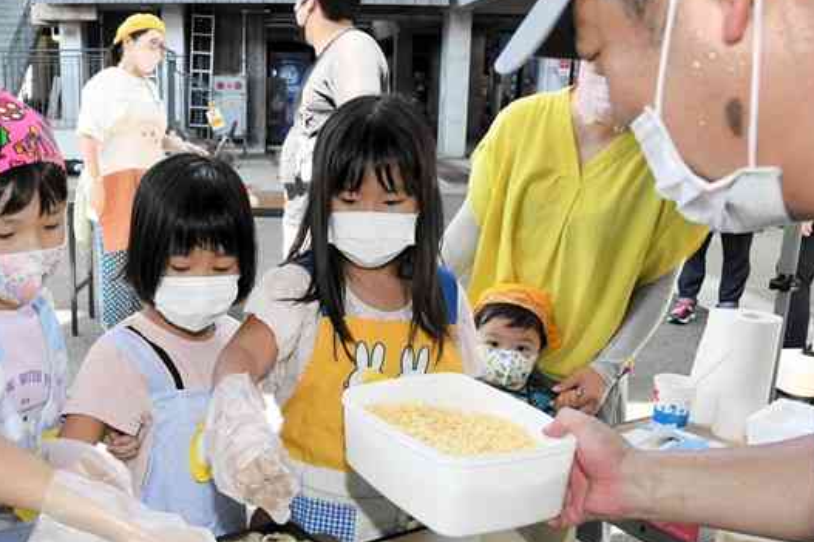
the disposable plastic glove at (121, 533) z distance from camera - 40.0 inches
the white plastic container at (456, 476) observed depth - 43.2 inches
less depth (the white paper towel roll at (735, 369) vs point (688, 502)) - point (688, 502)
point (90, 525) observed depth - 40.6 inches
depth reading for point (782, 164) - 33.5 inches
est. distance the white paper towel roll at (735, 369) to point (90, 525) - 45.1 inches
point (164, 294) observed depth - 57.3 inches
